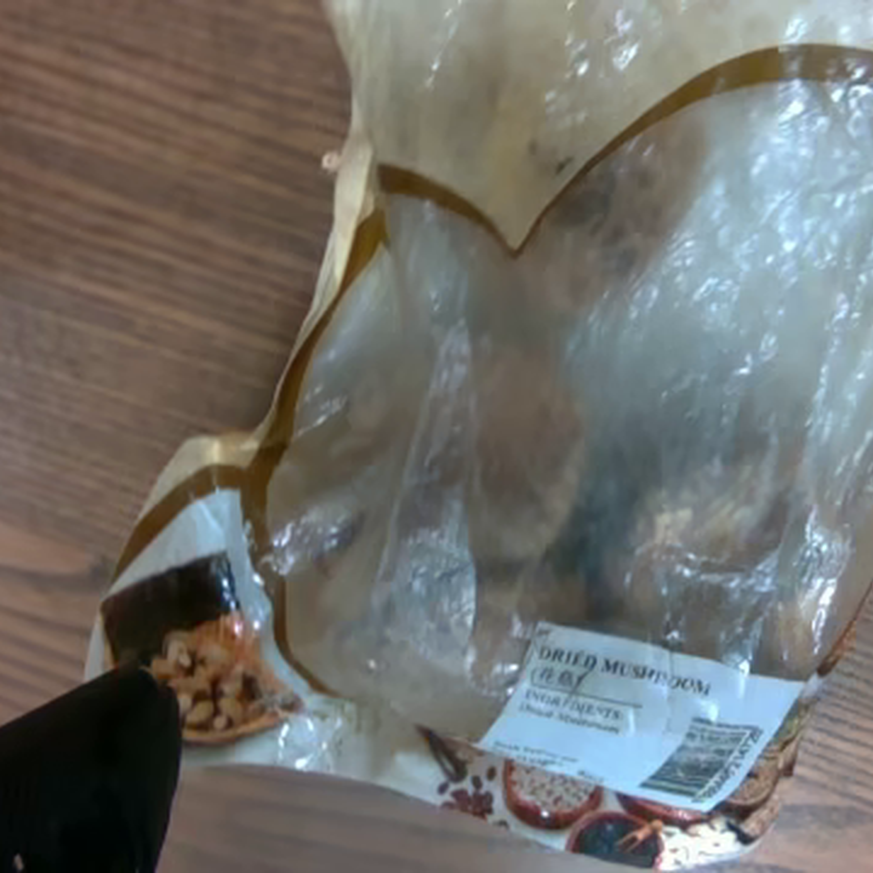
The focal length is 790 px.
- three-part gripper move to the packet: 0.02 m to the right; 0.05 m up; 0.04 m forward.
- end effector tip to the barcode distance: 0.06 m.
